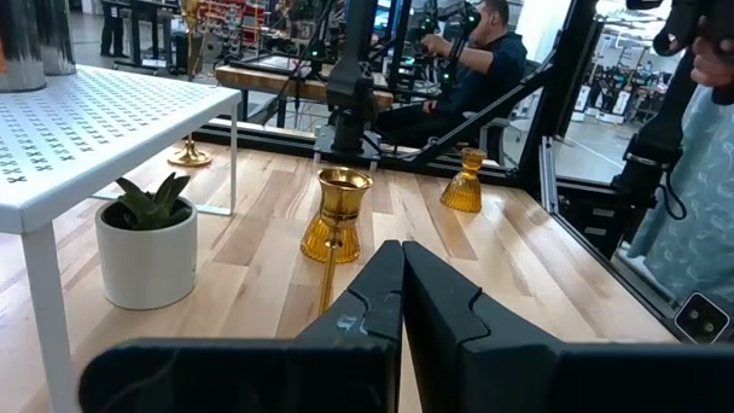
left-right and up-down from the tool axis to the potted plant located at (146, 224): Left 19 cm, down 7 cm.
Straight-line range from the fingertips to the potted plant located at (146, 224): 29 cm.
